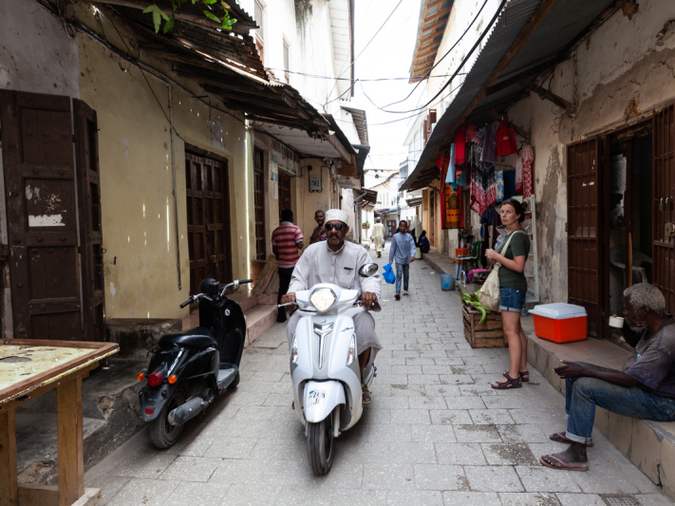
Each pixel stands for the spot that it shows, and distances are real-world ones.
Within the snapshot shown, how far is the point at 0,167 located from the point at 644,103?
221 inches

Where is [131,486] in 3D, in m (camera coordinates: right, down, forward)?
(-1.34, 1.52, 2.86)

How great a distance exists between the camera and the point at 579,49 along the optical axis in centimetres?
521

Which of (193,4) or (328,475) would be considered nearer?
(328,475)

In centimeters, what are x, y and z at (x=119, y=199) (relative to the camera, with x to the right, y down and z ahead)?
(-240, -59, 485)

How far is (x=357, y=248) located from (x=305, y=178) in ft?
37.0

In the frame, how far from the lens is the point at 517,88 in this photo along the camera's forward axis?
22.6ft

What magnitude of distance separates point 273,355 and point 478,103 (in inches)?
194

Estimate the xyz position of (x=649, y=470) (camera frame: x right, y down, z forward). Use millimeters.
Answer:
(1961, 1364, 2667)

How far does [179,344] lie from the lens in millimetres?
3379

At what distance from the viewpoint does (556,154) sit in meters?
5.96

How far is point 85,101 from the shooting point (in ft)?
14.2

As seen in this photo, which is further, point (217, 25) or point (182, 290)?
point (182, 290)

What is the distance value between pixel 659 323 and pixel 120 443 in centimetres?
392

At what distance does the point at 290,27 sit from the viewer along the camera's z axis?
41.9 feet

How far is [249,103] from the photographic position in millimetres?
7605

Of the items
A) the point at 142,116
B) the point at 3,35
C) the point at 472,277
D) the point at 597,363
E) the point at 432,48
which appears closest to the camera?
the point at 3,35

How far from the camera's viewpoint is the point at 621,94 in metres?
4.33

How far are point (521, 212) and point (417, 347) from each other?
2430mm

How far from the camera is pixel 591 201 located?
5.05 metres

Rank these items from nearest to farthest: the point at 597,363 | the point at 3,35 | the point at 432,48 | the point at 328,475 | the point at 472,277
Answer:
1. the point at 328,475
2. the point at 3,35
3. the point at 597,363
4. the point at 472,277
5. the point at 432,48

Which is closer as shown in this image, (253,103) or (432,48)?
(253,103)

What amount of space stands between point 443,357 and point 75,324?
4.01m
